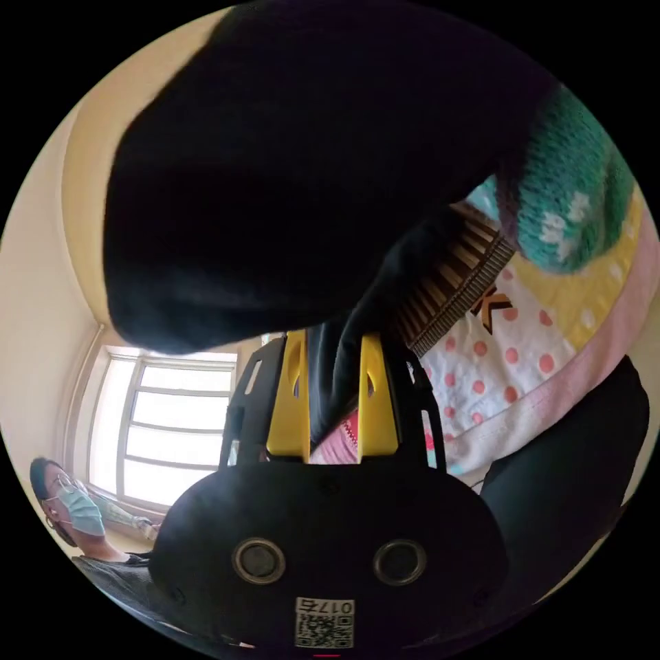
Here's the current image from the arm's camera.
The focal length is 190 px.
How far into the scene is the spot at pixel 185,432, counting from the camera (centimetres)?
161.6 centimetres
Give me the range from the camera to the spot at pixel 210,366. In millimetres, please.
2228 millimetres
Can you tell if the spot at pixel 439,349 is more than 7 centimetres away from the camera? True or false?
True
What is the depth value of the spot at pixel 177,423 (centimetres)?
163.8 centimetres
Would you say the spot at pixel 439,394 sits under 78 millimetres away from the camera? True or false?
False
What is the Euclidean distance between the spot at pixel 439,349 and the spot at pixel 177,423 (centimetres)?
256.9 centimetres
